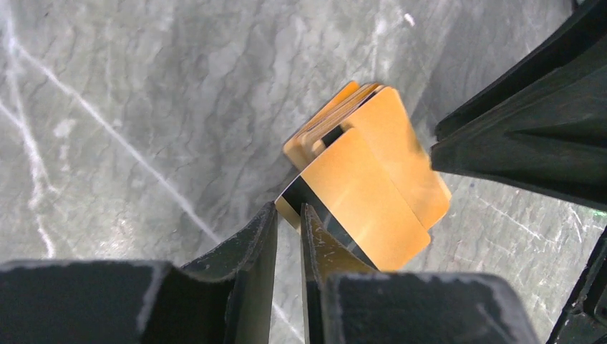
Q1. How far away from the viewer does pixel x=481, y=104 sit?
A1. Approx. 16.3 centimeters

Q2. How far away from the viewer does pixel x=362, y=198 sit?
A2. Approx. 15.9 centimeters

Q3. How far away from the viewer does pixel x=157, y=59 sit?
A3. Approx. 12.9 centimeters

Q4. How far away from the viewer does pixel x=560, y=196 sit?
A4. Approx. 12.8 centimeters

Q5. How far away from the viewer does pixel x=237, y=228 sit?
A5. Approx. 15.3 centimeters

